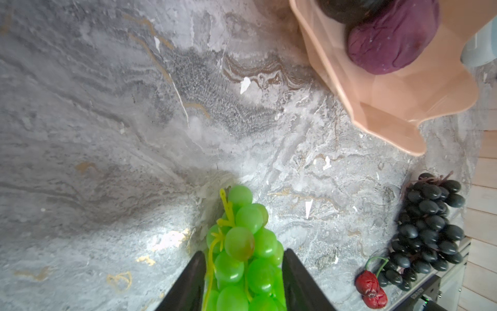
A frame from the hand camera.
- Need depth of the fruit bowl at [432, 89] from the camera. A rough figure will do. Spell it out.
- One hundred sixty-four millimetres.
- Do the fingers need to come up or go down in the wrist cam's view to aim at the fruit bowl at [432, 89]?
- Up.
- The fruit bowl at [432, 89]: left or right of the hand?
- Right.
